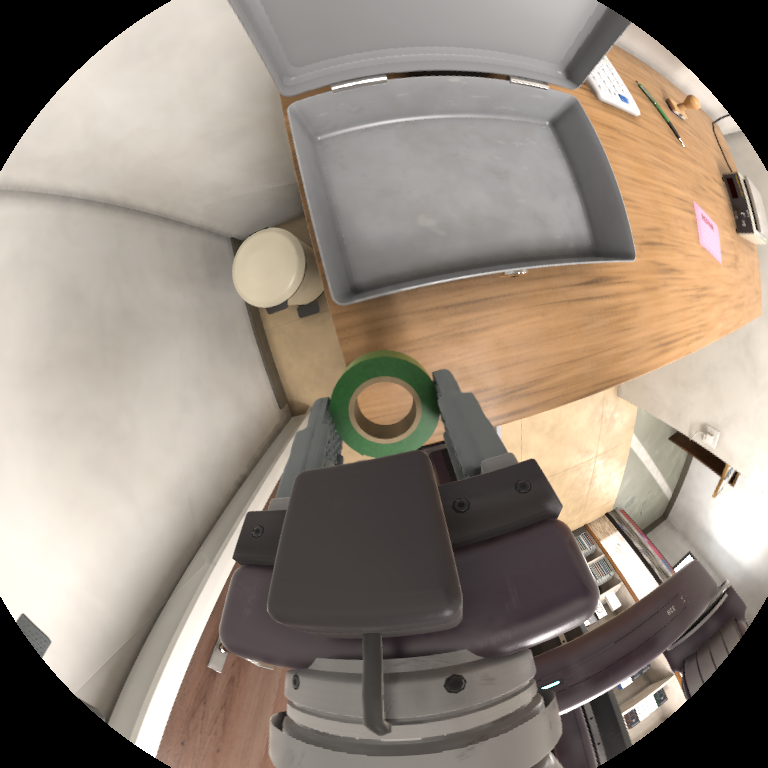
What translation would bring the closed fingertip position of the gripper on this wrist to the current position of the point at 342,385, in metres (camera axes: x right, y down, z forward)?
(-0.023, -0.011, -0.017)

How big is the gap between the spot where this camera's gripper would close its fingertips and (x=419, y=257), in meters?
0.12

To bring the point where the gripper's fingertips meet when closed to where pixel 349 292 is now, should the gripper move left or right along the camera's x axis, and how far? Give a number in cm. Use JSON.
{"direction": "left", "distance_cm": 2.6}

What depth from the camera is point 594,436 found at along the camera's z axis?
4.109 feet

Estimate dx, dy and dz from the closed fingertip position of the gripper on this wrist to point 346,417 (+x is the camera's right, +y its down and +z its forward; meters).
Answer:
(-0.022, 0.007, -0.011)

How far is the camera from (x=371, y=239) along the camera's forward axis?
18.2 centimetres

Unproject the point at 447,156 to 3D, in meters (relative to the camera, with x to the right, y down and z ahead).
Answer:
(0.052, -0.188, 0.157)

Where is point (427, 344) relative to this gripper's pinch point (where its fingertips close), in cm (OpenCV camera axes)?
(3.4, -4.4, 5.2)

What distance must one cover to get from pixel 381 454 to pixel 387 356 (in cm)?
5.9

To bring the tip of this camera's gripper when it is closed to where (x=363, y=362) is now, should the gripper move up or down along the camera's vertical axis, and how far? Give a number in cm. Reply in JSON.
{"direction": "up", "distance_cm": 2.3}

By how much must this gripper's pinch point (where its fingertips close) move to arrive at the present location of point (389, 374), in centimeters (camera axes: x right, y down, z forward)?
(0.2, -1.7, -1.9)

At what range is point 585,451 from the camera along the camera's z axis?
4.211 ft

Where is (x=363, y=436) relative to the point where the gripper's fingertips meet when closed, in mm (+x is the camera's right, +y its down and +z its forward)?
(-13, 19, -7)

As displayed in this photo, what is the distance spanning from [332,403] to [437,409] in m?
0.06

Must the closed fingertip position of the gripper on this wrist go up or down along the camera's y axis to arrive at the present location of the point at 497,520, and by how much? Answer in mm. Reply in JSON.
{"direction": "down", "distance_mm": 22}

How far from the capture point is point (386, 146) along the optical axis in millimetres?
155

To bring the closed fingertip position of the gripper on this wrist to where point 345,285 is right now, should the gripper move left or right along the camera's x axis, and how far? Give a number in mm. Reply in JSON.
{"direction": "left", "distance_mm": 28}

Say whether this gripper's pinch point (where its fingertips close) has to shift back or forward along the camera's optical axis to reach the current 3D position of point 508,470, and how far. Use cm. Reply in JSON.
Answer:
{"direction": "back", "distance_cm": 9.1}

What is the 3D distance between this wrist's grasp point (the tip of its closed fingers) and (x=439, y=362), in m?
0.08

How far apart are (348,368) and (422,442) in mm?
61
